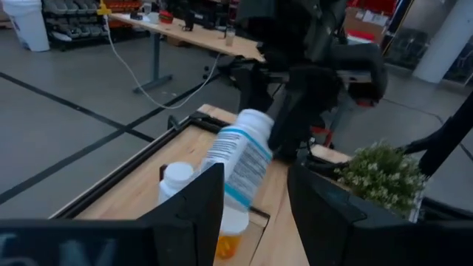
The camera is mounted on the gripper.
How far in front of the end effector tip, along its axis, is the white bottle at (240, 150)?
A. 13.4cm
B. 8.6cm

B

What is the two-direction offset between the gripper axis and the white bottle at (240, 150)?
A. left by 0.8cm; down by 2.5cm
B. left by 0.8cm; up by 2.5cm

A

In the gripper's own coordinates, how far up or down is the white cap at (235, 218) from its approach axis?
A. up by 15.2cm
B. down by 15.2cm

B

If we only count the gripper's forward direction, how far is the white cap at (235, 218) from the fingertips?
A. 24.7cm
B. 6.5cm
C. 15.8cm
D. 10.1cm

C

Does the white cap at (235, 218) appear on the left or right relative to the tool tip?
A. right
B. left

B

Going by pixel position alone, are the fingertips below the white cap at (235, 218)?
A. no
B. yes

A

